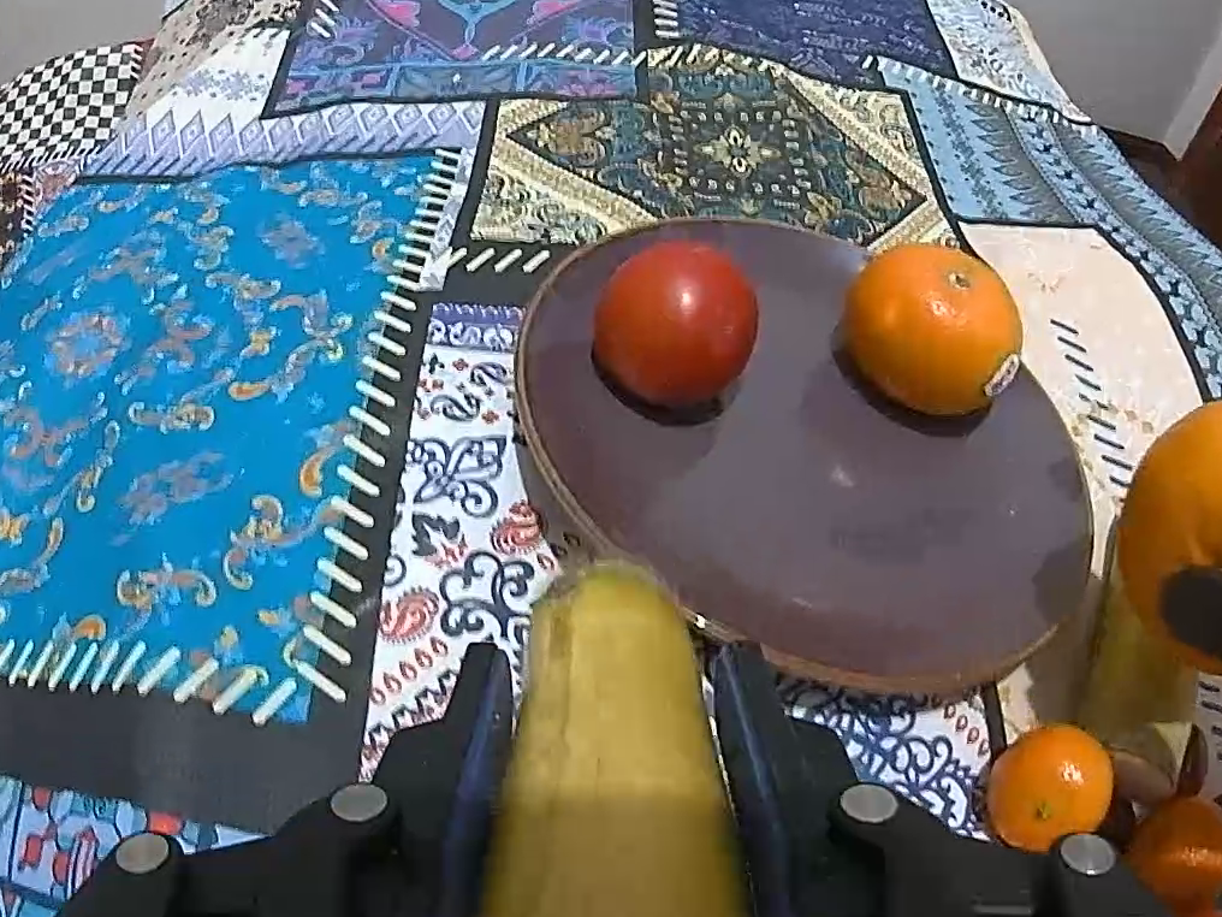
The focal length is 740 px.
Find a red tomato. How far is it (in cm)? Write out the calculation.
Pixel: (674, 320)
Edges: (649, 405), (703, 242)
Apparent span = sqrt((703 - 649)^2 + (405 - 242)^2) = 172 px
Real span ≈ 5.1 cm
Depth = focal length * real span / apparent span = 740 * 5.1 / 172 = 21.9 cm
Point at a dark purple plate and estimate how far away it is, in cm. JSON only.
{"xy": [858, 531], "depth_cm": 20.8}
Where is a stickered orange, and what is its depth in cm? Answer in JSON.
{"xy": [936, 326], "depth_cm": 21.7}
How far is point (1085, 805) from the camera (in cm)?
14.3
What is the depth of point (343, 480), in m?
0.201
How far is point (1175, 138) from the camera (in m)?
1.607
